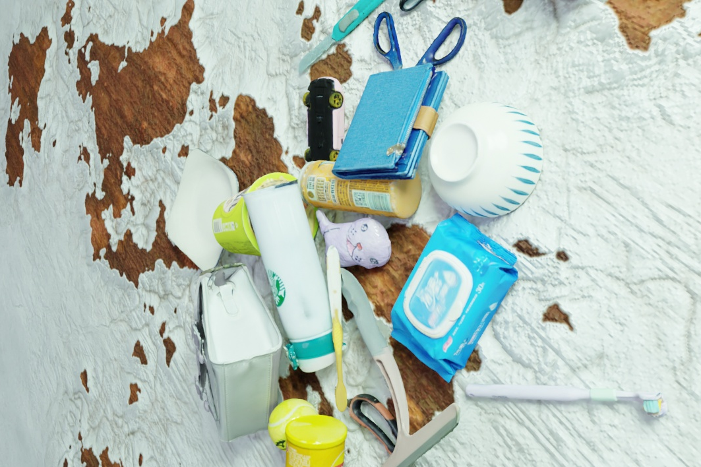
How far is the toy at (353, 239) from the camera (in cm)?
71.7
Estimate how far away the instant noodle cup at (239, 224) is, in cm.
80.5
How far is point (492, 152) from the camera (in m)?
0.563
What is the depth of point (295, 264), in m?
0.682
